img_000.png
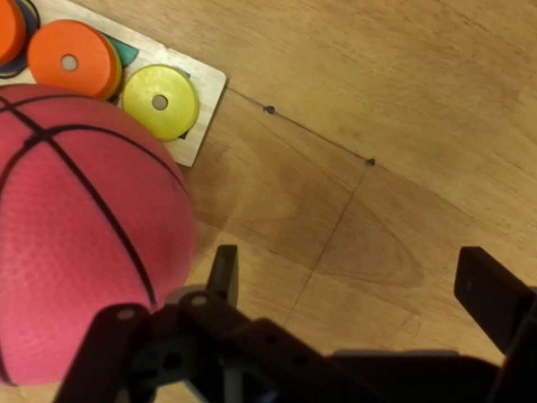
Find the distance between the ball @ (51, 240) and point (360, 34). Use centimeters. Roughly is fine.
19

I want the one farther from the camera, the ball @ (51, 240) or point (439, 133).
point (439, 133)

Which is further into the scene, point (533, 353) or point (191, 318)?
point (191, 318)

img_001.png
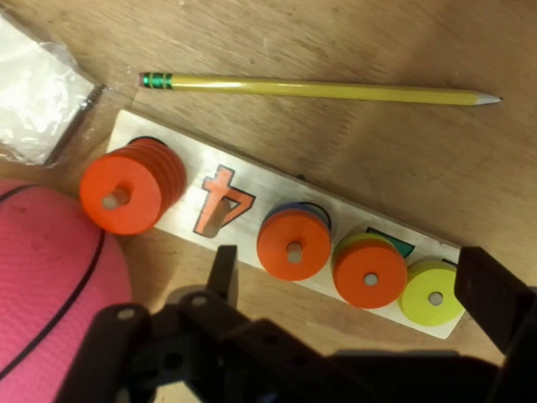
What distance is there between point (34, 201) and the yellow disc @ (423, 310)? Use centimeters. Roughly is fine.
20

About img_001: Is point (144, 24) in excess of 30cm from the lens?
Nope

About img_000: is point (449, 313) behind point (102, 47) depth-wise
Yep

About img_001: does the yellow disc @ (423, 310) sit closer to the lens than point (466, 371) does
Nope

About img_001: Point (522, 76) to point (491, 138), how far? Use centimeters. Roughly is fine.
3

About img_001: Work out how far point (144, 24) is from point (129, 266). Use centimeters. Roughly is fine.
13

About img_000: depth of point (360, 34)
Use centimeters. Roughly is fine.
23

